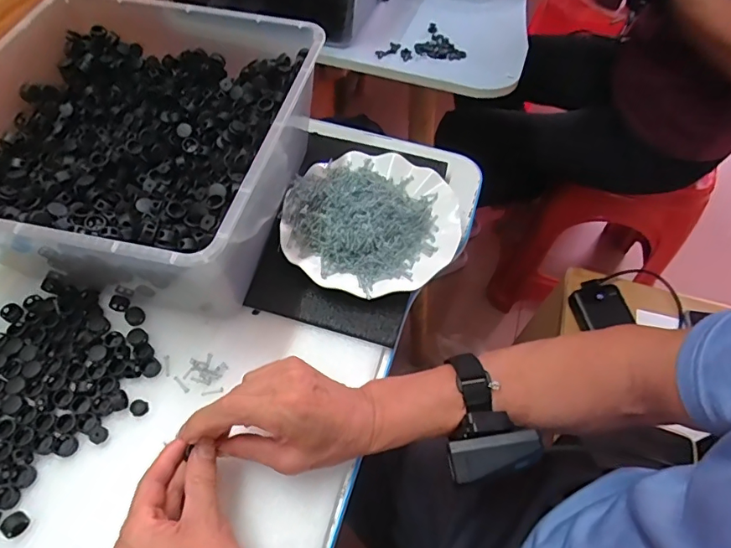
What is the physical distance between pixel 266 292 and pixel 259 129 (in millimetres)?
159

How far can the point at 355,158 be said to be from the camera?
548 mm

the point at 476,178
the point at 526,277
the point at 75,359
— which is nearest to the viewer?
the point at 75,359

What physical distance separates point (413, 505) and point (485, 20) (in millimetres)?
624

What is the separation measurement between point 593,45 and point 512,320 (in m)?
0.652

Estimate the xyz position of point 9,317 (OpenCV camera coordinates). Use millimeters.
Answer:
(-340, 41, 460)

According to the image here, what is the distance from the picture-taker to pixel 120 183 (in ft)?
1.619

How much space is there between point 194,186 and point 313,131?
0.191 meters

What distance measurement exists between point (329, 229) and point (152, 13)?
298mm

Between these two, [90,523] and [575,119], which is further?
[575,119]

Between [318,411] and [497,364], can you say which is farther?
[497,364]

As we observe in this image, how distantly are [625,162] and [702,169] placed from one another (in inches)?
4.68

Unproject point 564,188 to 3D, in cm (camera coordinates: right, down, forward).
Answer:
(36.0, -15.5, 87.0)

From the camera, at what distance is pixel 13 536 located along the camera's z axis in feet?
1.196

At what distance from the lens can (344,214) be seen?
0.497 metres

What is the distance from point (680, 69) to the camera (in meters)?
0.663

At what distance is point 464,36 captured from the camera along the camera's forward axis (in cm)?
62.6

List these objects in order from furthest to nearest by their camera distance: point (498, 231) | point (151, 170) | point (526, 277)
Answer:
point (498, 231) → point (526, 277) → point (151, 170)

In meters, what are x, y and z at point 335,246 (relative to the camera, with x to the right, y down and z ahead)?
(-0.030, -0.027, 0.478)

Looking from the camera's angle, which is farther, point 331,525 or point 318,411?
point 331,525

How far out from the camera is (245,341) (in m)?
0.461

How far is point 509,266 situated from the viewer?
43.33 inches

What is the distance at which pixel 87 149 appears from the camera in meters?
0.492
